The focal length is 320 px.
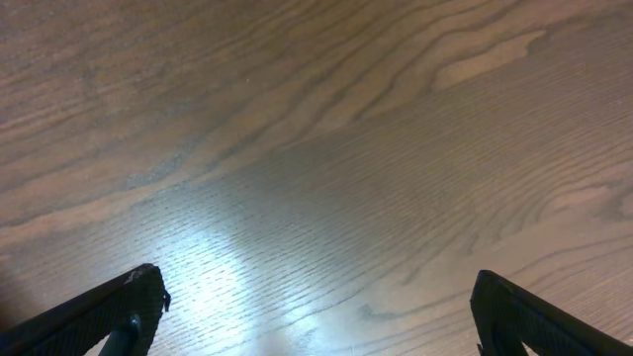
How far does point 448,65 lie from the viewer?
0.28 meters

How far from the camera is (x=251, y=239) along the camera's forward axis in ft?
0.91

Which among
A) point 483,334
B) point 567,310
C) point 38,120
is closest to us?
point 483,334

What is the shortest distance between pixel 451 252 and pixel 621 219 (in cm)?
22.3

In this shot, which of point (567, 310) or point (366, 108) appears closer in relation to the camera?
point (366, 108)

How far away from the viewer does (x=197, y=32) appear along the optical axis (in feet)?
0.75

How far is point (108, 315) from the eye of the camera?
7.2 centimetres

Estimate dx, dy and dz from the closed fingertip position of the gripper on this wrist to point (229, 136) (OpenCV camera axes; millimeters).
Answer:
(-66, -66, 158)

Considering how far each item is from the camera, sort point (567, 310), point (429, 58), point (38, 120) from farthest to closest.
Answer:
point (567, 310), point (429, 58), point (38, 120)

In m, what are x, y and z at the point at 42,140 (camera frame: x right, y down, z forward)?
(-0.192, -0.025, 0.224)

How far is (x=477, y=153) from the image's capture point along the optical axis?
30.9cm

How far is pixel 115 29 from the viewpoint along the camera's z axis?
217 millimetres

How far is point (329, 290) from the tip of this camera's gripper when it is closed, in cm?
22.9

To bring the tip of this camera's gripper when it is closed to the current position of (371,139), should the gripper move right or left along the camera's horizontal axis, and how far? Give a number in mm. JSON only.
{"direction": "right", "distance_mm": 51}

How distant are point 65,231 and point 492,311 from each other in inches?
11.20

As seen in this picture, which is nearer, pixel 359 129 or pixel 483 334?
pixel 483 334

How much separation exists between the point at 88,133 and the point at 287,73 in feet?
0.50

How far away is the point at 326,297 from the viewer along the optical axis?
31.1cm

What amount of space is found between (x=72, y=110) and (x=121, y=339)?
20.5cm

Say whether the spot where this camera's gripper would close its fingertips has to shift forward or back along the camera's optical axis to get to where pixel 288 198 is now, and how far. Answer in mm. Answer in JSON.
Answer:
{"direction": "forward", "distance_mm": 182}

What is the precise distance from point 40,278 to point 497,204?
41.3 centimetres

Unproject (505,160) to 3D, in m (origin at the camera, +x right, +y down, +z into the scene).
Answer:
(0.192, -0.016, 0.319)

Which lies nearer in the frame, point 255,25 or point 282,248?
point 255,25

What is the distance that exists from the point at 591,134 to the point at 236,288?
0.39 meters

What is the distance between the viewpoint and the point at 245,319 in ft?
0.97

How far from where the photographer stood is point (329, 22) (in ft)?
0.81

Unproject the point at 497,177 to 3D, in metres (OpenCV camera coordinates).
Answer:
(0.186, 0.001, 0.321)
